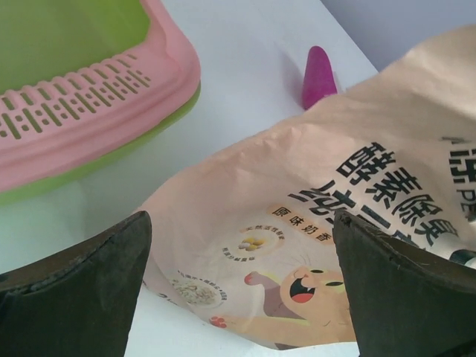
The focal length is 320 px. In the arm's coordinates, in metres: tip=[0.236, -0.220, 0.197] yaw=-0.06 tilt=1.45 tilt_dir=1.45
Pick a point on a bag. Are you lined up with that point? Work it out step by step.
Bag: at (406, 146)
Spot straight below the gripper: (221, 236)
Error right in the image ≈ 0.046 m
Error up in the image ≈ 0.015 m
Image right, in the arm's axes = (cos(yaw), sin(yaw)) = (cos(-0.06), sin(-0.06)) = (0.998, -0.060)
Image up, in the arm's axes = (-sin(yaw), cos(yaw)) = (0.060, 0.998)
Move = error right × image right + error up × image up = 0.046 × (0.998, -0.060) + 0.015 × (0.060, 0.998) = (0.047, 0.012) m
New position = tip + move = (0.236, -0.220) + (0.047, 0.012) = (0.283, -0.208) m
Length of the move = √(0.047² + 0.012²) = 0.049 m
Lined up (within 0.02 m)? 0.049 ≥ 0.02, so no
